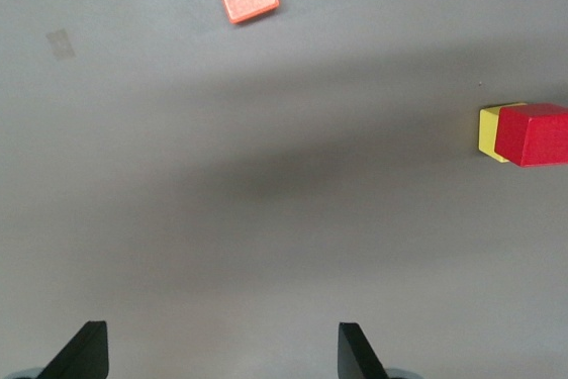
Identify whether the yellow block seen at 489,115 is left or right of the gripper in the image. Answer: right
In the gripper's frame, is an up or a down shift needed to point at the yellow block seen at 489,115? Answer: up
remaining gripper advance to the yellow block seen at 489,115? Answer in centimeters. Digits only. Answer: 28.0
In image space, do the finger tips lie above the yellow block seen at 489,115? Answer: no
